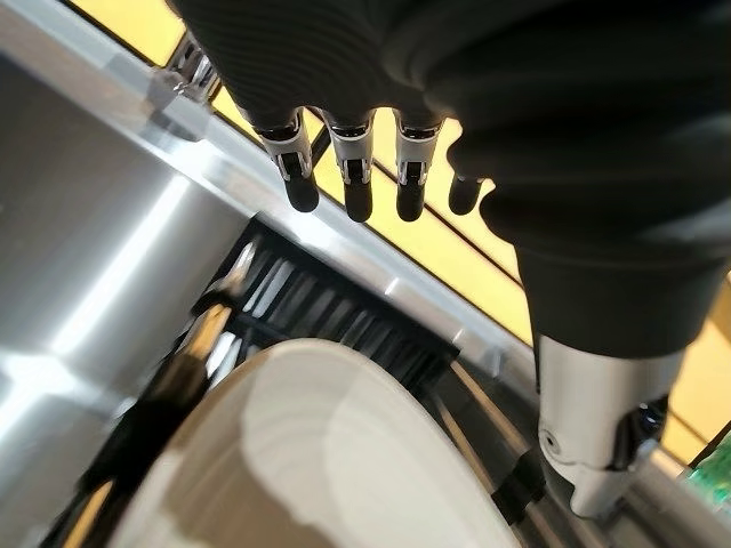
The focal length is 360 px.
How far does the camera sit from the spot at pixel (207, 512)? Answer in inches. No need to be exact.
6

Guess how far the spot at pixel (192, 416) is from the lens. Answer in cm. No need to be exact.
16

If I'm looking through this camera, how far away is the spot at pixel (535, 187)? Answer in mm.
63

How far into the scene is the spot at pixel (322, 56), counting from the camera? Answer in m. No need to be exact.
0.07

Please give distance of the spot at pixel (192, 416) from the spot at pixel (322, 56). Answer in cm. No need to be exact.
15

